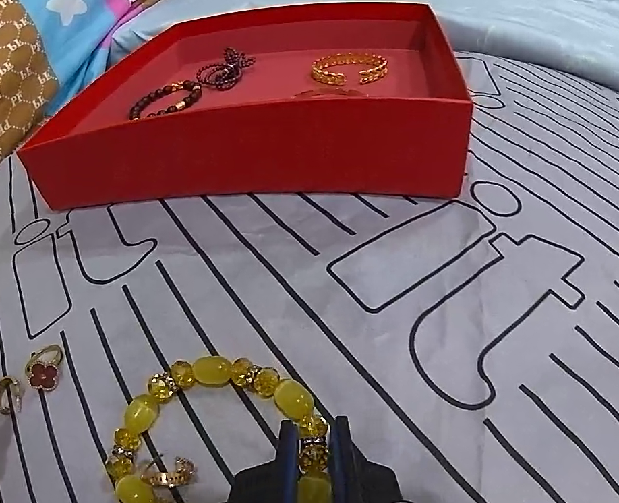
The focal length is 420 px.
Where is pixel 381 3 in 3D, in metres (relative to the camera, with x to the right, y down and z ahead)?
(0.061, -0.224, 0.321)

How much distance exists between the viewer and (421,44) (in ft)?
1.122

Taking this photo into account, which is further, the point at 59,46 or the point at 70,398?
the point at 59,46

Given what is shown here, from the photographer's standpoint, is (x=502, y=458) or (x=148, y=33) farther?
(x=148, y=33)

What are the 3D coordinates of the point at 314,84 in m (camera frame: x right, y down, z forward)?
(0.003, -0.129, 0.303)

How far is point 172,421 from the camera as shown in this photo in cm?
12.7

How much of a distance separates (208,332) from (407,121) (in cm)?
11.4

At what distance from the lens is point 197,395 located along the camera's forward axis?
13.3 cm

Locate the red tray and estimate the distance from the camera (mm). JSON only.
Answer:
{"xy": [245, 162], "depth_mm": 190}

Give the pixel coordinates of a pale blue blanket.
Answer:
(583,14)

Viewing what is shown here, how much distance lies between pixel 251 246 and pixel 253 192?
0.036 meters

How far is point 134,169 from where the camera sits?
199 millimetres

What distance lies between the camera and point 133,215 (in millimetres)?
209

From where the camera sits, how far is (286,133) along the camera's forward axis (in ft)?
0.574

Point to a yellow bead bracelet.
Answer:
(141,418)

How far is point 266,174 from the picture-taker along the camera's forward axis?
194 millimetres

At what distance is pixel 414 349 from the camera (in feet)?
0.444

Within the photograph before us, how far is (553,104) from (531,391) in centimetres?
24.4

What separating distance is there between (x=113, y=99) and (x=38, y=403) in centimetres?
23.5

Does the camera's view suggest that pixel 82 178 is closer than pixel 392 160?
No
